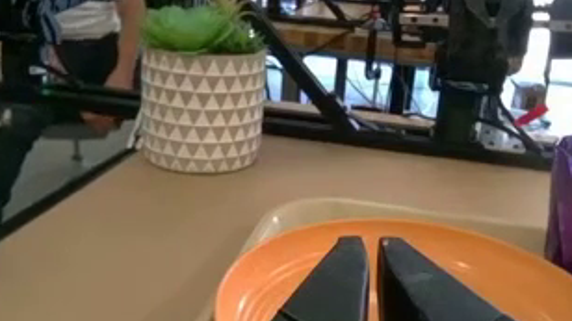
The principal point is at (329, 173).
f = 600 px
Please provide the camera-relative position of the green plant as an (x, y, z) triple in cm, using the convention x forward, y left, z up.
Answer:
(62.8, 12.9, 14.4)
